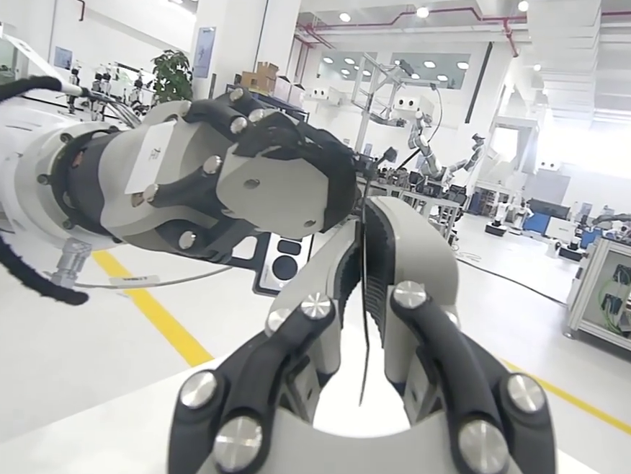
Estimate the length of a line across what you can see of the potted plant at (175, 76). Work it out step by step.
Actual span ≈ 52.9 cm
Edges: (155, 76), (191, 76)
Span in pixels = 191 − 155 = 36 px
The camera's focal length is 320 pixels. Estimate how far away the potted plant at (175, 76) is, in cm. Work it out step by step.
Distance = focal length × actual span ÷ span in pixels = 320 × 52.9 ÷ 36 = 470.2 cm
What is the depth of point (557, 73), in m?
5.734
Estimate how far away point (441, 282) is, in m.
0.093
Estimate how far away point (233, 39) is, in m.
4.447
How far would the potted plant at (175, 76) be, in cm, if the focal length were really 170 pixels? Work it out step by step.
Distance = focal length × actual span ÷ span in pixels = 170 × 52.9 ÷ 36 = 249.8 cm
